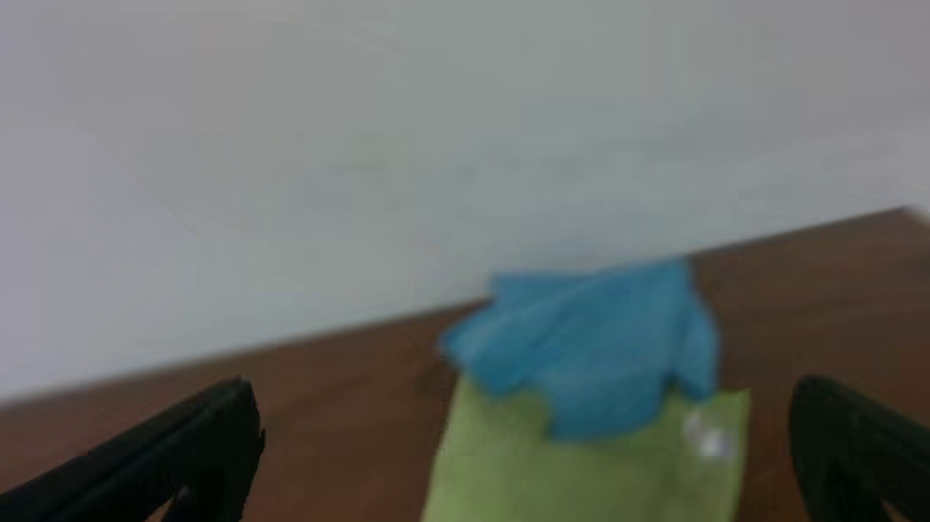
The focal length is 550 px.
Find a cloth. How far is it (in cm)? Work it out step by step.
Position in the image: (586, 339)
Edges: (458, 365), (718, 342)
Size in the image = √((718 - 458)² + (365 - 342)²) = 261 px
Real size ≈ 20.4 cm
Distance = focal length · real size / size in the image = 550 · 20.4 / 261 = 43.0 cm
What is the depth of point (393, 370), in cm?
47.2
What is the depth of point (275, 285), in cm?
50.4
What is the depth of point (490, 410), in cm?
40.1
